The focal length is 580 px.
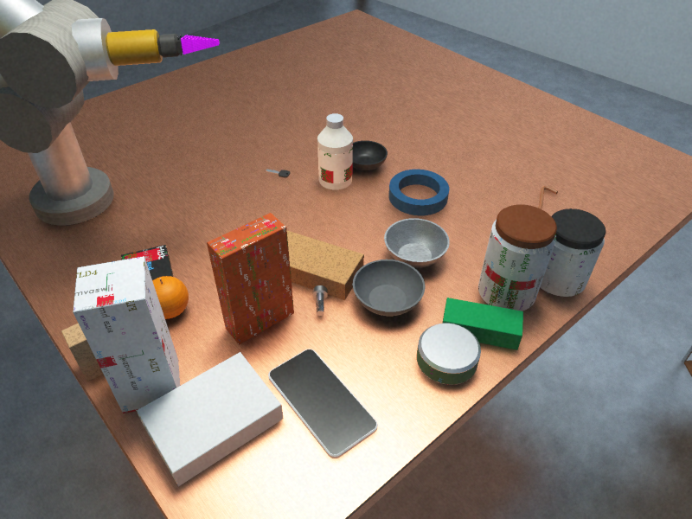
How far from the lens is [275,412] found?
2.367 feet

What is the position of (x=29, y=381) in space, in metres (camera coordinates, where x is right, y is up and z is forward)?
(-0.847, -0.325, 1.547)

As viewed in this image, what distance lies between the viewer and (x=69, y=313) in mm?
870

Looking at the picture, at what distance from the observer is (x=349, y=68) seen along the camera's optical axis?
145.1cm

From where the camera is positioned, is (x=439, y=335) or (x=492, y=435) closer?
(x=439, y=335)

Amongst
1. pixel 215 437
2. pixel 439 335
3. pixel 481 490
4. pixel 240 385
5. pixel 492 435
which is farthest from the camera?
pixel 492 435

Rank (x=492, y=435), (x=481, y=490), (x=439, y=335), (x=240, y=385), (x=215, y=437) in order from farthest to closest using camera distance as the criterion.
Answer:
(x=492, y=435) → (x=481, y=490) → (x=439, y=335) → (x=240, y=385) → (x=215, y=437)

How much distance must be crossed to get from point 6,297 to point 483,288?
60.10 inches

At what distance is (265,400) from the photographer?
28.48 inches

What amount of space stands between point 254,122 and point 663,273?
1.390 m

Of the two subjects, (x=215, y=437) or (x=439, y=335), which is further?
(x=439, y=335)

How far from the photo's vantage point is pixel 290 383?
0.773 metres

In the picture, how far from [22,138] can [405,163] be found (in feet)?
2.205

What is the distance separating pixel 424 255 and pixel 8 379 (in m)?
1.238

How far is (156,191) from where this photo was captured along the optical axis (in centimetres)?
108.6

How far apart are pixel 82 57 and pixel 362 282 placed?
0.497 metres

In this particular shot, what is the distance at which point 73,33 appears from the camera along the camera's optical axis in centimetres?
75.4

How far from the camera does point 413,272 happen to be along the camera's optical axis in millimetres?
893

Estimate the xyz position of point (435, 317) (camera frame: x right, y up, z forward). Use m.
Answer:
(0.134, -0.088, 0.867)

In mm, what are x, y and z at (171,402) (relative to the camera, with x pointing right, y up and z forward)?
(-217, -179, 721)

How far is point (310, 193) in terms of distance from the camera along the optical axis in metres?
1.084

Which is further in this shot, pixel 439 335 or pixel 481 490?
pixel 481 490

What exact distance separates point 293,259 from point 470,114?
62.2cm
